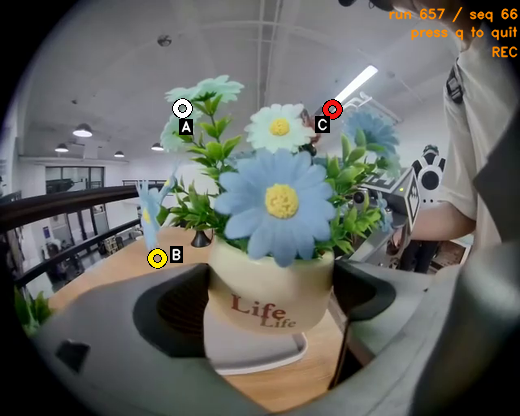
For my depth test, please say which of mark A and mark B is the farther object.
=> mark A
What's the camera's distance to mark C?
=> about 2.08 metres
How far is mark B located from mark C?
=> about 3.42 metres
